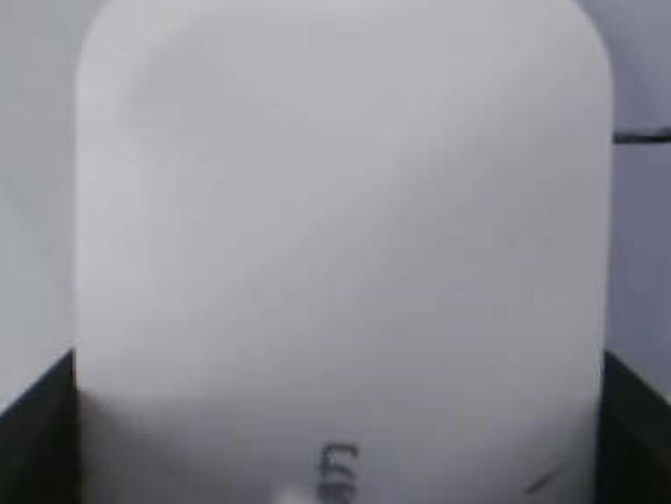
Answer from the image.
Operator: How far would I have to move to get from point <406, 412> to the eraser seen at <337, 232> in a straight line?
[a] 4.8 cm
[b] 2.3 cm
Robot: b
Operator: Depth to point <406, 412>, please.
[a] 5.3 cm
[b] 38.3 cm
[c] 19.8 cm
[d] 10.3 cm
Robot: d
Operator: How far off is the eraser seen at <337, 232> from whoever took this picture?
[a] 4.7 cm
[b] 21.8 cm
[c] 10.1 cm
Robot: c
Operator: Estimate depth: point <30, 229>.
[a] 52.0 cm
[b] 15.3 cm
[c] 34.6 cm
[d] 23.0 cm
Robot: b
Operator: How far does the camera sit from point <144, 496>?
[a] 17.8 cm
[b] 10.5 cm
Robot: b
